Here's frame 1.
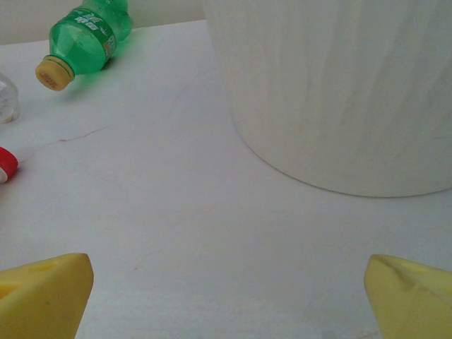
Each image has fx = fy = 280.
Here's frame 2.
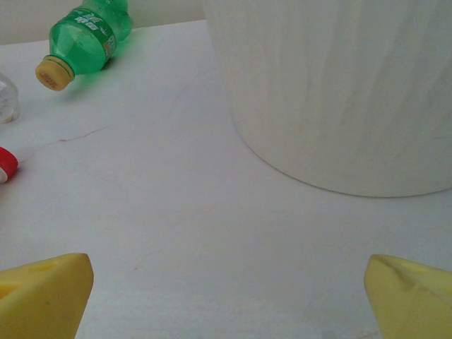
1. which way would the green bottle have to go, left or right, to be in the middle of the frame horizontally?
Right.
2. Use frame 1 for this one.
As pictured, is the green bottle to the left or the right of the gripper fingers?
Left.
